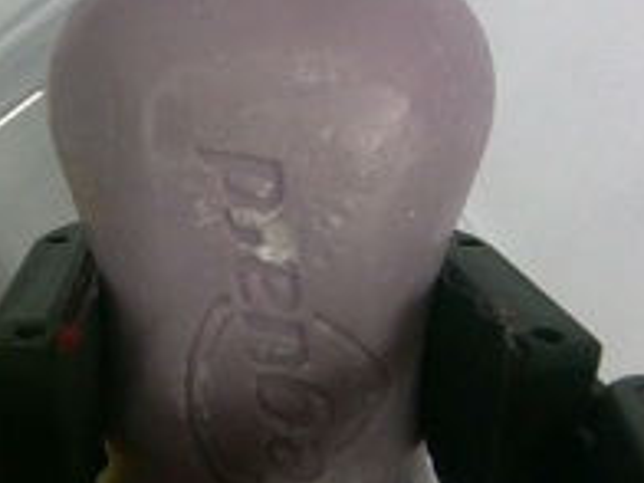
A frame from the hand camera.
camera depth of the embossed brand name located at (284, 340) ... 7.2 cm
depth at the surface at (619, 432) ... 7.0 cm
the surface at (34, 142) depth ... 15.6 cm
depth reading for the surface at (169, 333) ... 7.1 cm
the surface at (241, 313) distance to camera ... 7.0 cm
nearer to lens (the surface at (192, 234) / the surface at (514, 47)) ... The surface at (192, 234)
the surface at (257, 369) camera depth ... 7.2 cm
